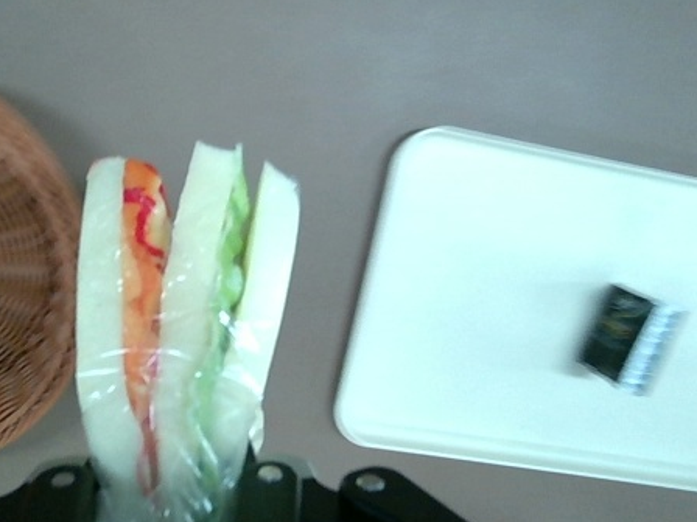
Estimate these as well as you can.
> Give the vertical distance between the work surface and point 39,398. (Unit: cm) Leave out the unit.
5
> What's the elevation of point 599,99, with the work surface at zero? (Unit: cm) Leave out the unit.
0
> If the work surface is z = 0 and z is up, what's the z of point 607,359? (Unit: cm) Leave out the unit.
3
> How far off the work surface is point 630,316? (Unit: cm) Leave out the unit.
3
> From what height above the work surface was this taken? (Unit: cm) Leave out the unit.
45
